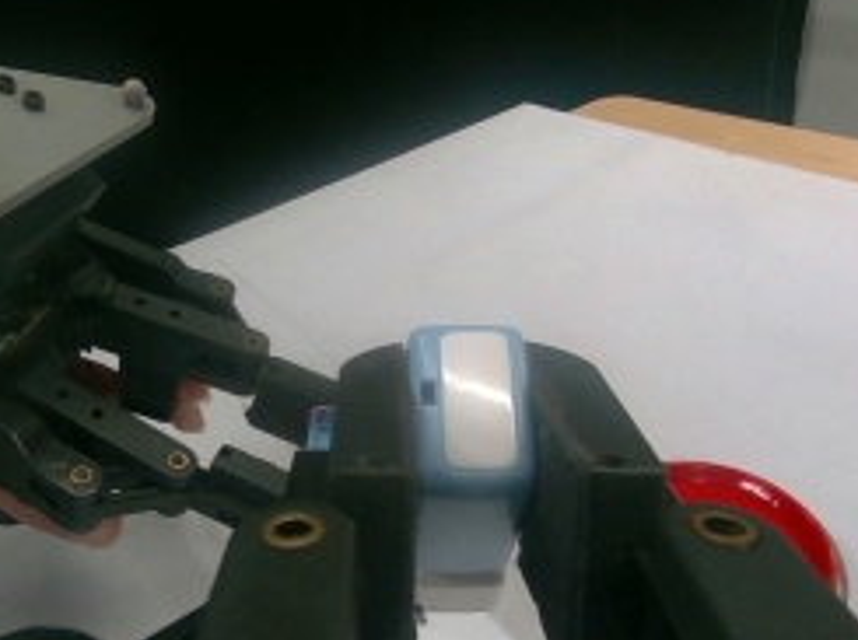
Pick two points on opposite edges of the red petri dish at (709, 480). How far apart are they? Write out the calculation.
Actual span ~ 5.5 cm
Opposite edges: (675, 462), (838, 559)
Apparent span = sqrt((838 - 675)**2 + (559 - 462)**2) = 190 px
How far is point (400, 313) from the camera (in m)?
0.40
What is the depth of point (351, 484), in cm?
7.3
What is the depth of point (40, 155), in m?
0.16
